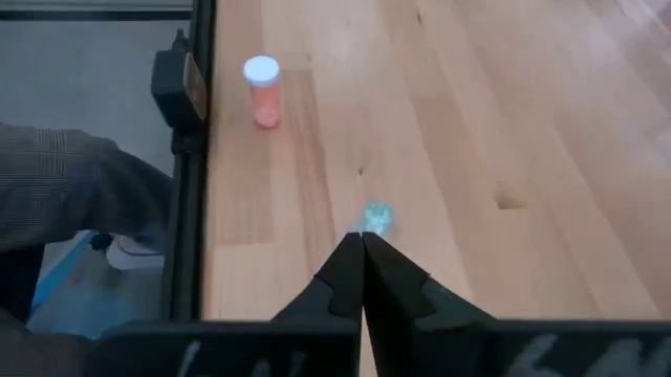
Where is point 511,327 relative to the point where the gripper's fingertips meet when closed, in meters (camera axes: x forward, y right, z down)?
(-0.075, 0.007, -0.004)

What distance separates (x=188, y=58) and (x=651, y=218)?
0.411m

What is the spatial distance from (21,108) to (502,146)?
1443mm

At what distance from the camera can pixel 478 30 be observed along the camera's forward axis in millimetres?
396

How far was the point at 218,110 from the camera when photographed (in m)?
0.316

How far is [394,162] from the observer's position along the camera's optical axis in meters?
0.299

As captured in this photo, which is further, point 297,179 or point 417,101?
point 417,101

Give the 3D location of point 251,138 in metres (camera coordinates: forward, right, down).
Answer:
(0.302, -0.076, -0.043)

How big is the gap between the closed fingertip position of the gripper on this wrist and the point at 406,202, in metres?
0.178

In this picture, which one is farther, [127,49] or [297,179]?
[127,49]

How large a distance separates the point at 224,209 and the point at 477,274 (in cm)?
20.2

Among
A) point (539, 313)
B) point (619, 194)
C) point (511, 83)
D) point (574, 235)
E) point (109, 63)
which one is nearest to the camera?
point (539, 313)

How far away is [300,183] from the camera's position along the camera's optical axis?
11.15 inches

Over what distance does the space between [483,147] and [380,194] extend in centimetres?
11.4

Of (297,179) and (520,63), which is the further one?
(520,63)

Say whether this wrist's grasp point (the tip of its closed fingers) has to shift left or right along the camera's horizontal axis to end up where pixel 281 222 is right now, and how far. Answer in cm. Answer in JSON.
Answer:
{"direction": "left", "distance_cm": 5.4}

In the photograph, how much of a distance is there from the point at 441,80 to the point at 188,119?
0.250 m

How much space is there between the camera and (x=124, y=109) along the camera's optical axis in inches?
44.51

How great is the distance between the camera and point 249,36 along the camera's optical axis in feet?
1.205

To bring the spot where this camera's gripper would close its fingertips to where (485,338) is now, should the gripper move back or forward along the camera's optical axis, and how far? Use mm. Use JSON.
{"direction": "back", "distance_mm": 71}

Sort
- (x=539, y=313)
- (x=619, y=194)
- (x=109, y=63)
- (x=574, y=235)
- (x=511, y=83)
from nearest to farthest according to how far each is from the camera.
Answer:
1. (x=539, y=313)
2. (x=574, y=235)
3. (x=619, y=194)
4. (x=511, y=83)
5. (x=109, y=63)

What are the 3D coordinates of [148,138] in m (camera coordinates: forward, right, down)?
(1.075, -0.601, -0.155)

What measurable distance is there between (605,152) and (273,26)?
1.192 feet

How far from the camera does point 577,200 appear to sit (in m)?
0.293

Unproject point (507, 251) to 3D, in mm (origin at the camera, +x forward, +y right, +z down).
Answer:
(266, 135, 51)

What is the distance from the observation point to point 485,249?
26.6cm

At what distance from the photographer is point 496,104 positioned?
34.2cm
